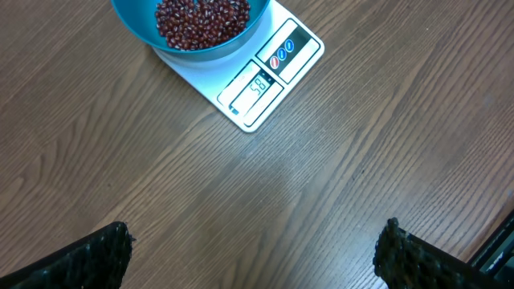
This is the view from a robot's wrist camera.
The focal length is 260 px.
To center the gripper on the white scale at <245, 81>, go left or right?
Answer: Going by the photo, left.
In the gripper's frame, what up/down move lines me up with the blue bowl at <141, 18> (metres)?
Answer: It's 0.072 m up in the gripper's frame.
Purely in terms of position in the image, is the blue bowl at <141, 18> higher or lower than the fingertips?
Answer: The blue bowl at <141, 18> is higher in the image.
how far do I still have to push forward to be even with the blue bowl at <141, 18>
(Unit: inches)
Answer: It's 9.8 in.
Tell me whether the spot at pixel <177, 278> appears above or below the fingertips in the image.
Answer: The spot at pixel <177, 278> appears below the fingertips in the image.
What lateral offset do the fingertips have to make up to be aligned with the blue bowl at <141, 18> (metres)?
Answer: From here, 0.130 m to the left.
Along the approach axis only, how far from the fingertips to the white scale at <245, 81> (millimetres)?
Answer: Roughly 254 mm ahead of the tips.
